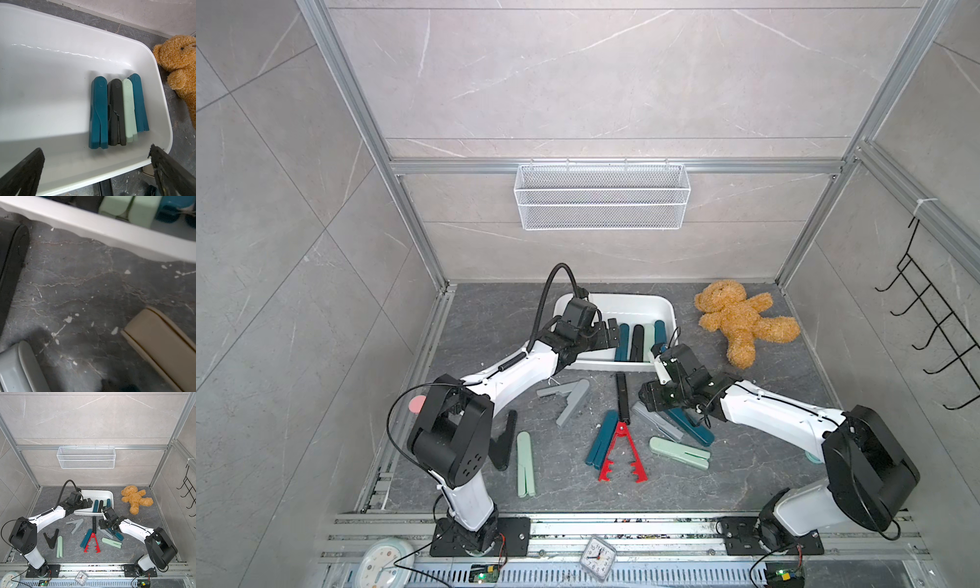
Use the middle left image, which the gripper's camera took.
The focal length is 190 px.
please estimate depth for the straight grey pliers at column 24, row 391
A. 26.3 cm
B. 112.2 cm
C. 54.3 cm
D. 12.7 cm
D
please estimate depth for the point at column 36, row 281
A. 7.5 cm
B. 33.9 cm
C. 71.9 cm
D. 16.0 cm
D
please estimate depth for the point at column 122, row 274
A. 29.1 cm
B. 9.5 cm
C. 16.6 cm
C
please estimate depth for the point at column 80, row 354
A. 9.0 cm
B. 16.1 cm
B
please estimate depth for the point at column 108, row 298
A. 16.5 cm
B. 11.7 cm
A
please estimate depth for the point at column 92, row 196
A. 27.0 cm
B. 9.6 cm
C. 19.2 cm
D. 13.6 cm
D
